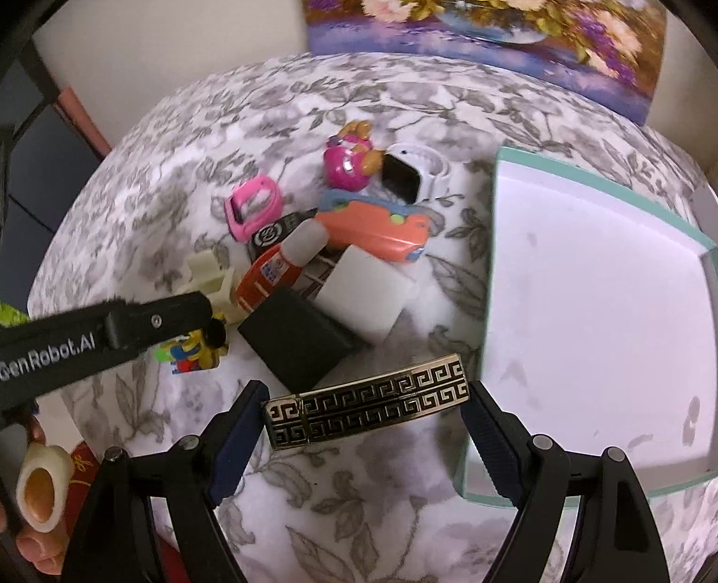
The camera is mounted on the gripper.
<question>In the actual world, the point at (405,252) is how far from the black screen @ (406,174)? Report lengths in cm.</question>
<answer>6.2 cm</answer>
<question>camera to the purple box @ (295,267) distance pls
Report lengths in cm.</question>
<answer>not visible</answer>
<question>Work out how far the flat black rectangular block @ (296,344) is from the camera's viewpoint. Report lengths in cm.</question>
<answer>13.9 cm</answer>
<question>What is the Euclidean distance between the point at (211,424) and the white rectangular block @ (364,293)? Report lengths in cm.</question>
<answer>9.7 cm</answer>
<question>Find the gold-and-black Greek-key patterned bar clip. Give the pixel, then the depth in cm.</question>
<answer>(369,401), 10.1 cm</answer>
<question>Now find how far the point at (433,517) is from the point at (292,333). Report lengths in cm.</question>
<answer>12.9 cm</answer>
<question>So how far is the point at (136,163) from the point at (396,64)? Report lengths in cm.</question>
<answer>45.5 cm</answer>
